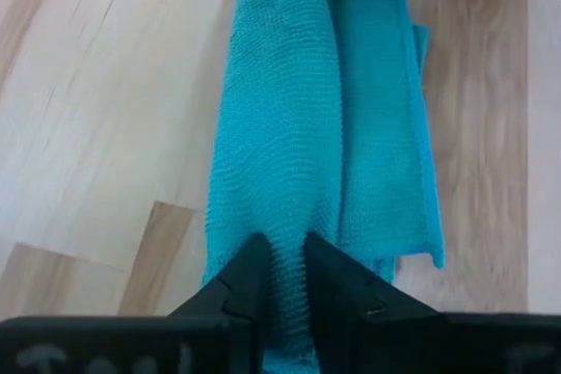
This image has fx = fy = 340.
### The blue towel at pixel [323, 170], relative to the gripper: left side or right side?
right

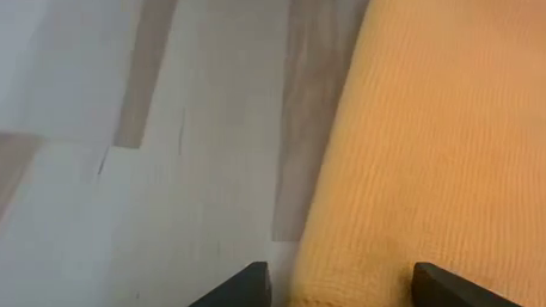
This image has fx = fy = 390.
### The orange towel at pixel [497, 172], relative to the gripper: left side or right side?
right

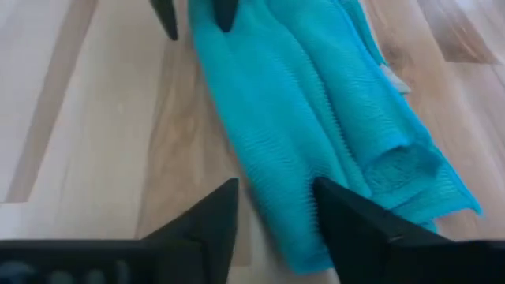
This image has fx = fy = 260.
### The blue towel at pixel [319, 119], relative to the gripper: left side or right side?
right

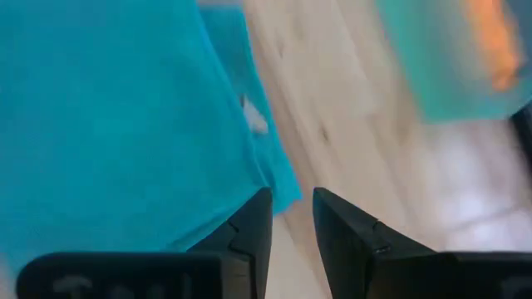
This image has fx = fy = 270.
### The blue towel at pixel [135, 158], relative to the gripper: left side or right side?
left

